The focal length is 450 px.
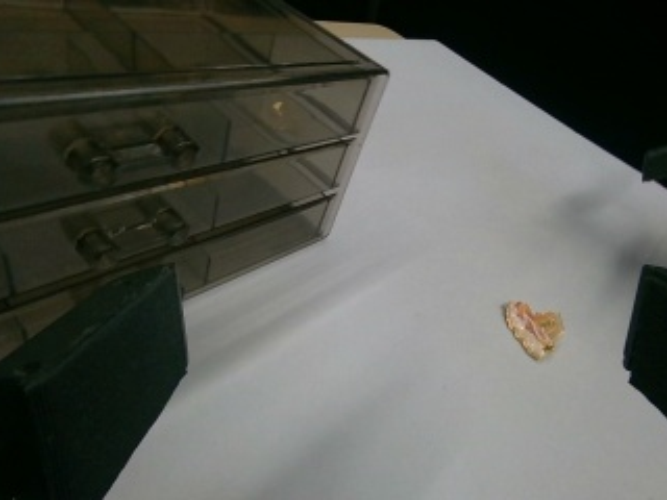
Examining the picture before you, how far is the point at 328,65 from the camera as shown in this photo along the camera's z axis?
0.187 m

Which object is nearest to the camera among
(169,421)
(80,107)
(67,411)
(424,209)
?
(67,411)

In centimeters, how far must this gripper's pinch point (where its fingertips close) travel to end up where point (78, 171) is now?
9.2

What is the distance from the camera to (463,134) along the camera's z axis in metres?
0.445

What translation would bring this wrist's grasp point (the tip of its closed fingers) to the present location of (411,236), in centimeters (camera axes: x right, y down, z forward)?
(3.5, -1.7, 18.6)

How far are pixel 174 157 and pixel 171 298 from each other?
0.070 metres

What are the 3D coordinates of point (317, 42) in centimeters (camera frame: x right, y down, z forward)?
(-0.7, -9.8, 21.5)

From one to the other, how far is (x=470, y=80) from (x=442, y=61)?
48mm

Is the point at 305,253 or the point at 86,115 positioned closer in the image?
the point at 86,115

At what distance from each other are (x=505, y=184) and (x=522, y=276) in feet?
0.398

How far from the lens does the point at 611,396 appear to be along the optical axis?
0.247 meters

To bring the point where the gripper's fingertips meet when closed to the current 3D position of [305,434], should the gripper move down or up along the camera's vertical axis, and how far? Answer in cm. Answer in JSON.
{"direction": "down", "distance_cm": 6.7}

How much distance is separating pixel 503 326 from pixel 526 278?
59 mm

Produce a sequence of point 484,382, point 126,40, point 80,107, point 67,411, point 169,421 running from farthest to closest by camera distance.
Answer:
point 484,382
point 126,40
point 169,421
point 80,107
point 67,411

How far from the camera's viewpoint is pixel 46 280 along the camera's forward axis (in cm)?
15.0

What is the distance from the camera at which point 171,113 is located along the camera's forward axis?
14.3cm

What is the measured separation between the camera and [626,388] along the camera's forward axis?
10.05 inches

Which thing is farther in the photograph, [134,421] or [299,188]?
[299,188]

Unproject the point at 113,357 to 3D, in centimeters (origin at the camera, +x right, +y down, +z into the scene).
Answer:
(-3.2, 1.6, 6.9)

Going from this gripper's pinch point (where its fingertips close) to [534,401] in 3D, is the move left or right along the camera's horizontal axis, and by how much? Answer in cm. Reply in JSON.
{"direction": "right", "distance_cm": 8.8}

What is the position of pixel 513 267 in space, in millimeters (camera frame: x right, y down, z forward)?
(127, 12, 309)

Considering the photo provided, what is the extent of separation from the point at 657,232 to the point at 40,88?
50.0 cm

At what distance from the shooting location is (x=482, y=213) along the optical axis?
349 millimetres

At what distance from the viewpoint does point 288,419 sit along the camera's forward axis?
0.607 feet

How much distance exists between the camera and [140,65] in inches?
7.43

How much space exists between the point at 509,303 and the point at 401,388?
0.334 feet

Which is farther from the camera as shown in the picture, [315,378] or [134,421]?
[315,378]
